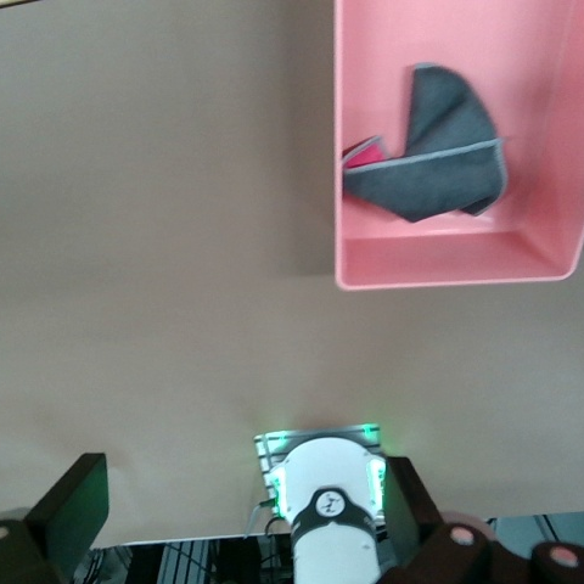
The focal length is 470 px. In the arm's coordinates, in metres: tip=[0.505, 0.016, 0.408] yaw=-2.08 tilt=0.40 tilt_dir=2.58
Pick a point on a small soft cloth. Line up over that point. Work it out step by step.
Small soft cloth: pixel (450, 169)
Going straight down, the gripper lands at: (274, 164)
Offset right in the image ≈ 0.191 m
Offset up in the image ≈ -0.004 m
Image right, in the arm's axes = (cos(yaw), sin(yaw)) = (cos(-2.08), sin(-2.08)) = (-0.487, -0.873)
Image up, in the arm's axes = (-sin(yaw), cos(yaw)) = (0.873, -0.487)
Move = offset right * image right + offset up * image up = 0.191 * (-0.487, -0.873) + (-0.004) * (0.873, -0.487) = (-0.097, -0.165) m
New position = tip + move = (0.505, 0.016) + (-0.097, -0.165) = (0.408, -0.149) m
Length of the move = sqrt((-0.097)^2 + (-0.165)^2) = 0.191 m
Lined up already (within 0.02 m)? 0.191 >= 0.02, so no
